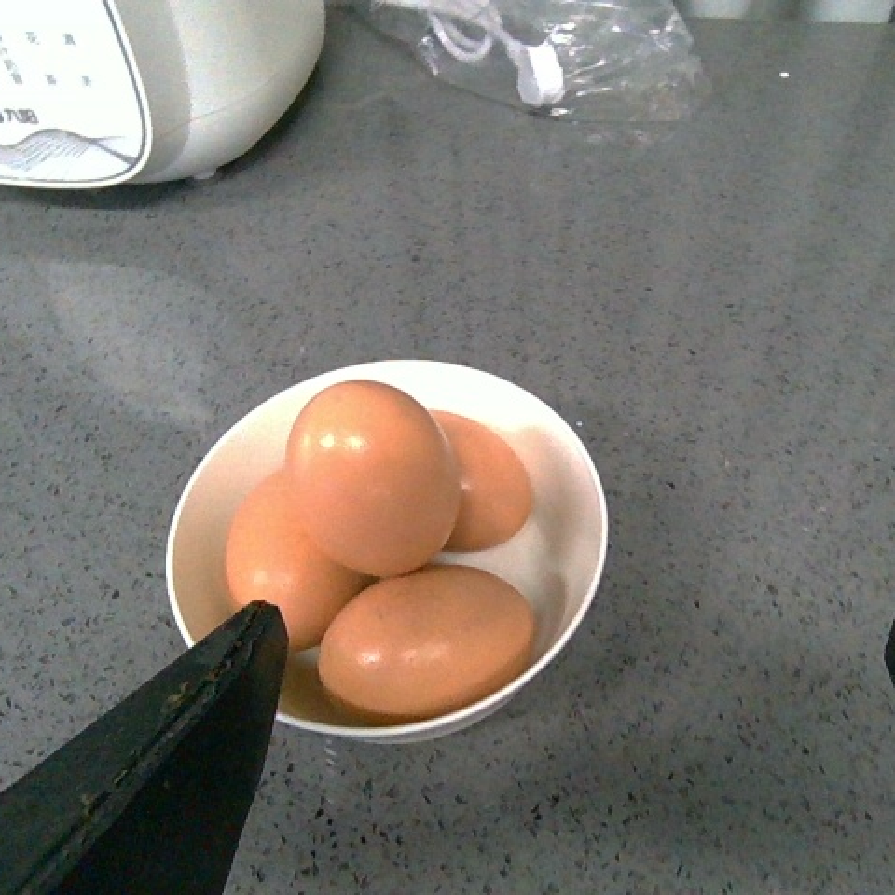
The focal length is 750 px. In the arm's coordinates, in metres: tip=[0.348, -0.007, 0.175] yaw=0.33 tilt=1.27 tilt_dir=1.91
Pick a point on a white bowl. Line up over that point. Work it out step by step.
White bowl: pixel (590, 541)
Going straight down, the gripper lands at: (551, 861)
Gap right in the picture: about 0.012 m
Gap up in the picture: about 0.068 m
Picture right, in the arm's axes = (cos(yaw), sin(yaw)) = (cos(0.33), sin(0.33)) = (0.946, 0.324)
Picture up, in the arm's axes = (-sin(yaw), cos(yaw)) = (-0.324, 0.946)
Move = gap right * picture right + gap up * picture up = 0.012 * (0.946, 0.324) + 0.068 * (-0.324, 0.946) = (-0.011, 0.068) m
Target = tip + move = (0.348, -0.007) + (-0.011, 0.068) = (0.337, 0.061) m
Distance to move = sqrt((-0.011)^2 + 0.068^2) = 0.069 m
Lined up before moving (within 0.02 m)? 0.069 >= 0.02, so no
